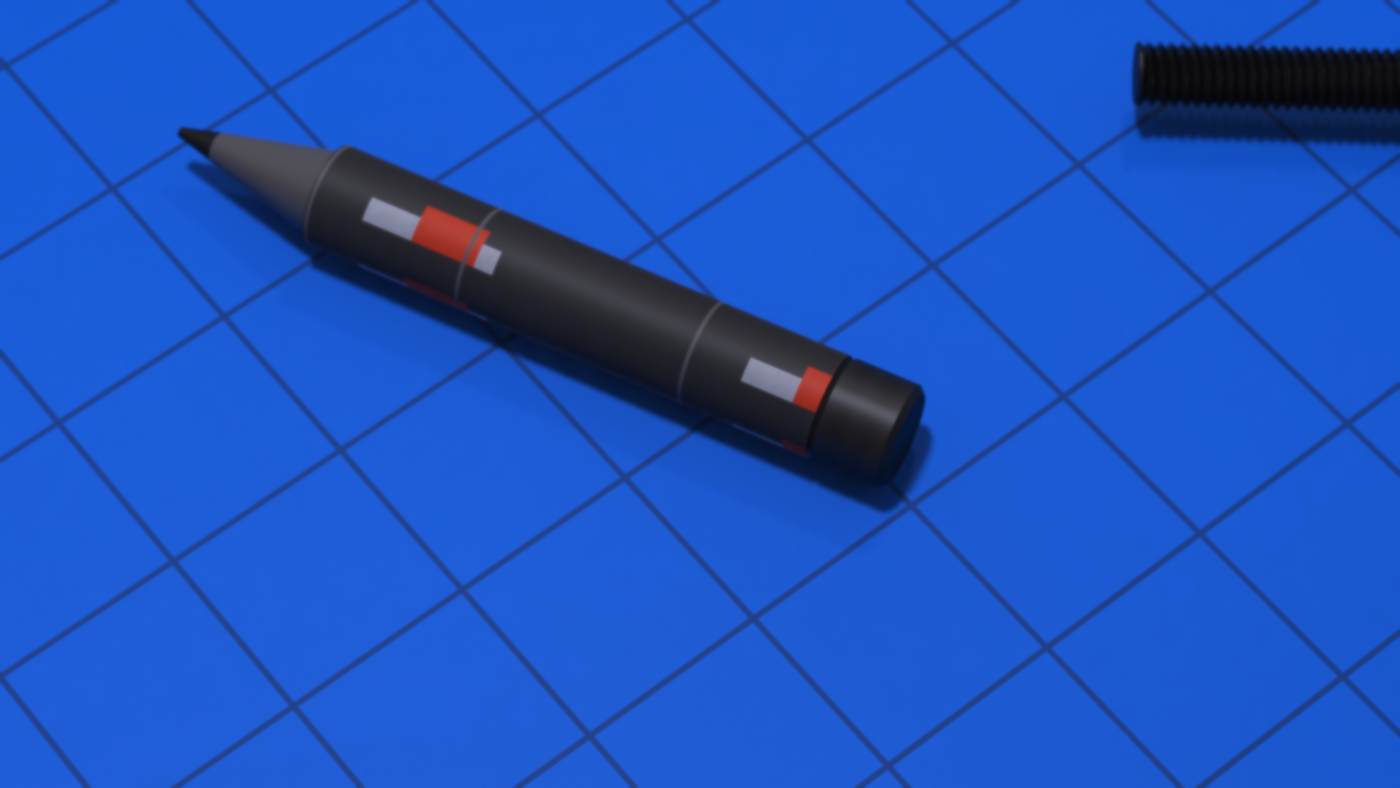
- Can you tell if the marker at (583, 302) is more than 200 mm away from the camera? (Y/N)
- Y
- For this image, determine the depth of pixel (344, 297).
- 537 mm
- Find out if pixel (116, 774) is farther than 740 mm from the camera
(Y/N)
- N
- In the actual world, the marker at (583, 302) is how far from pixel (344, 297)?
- 40 mm
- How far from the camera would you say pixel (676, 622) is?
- 510 mm
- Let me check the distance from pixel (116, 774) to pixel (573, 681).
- 63 mm
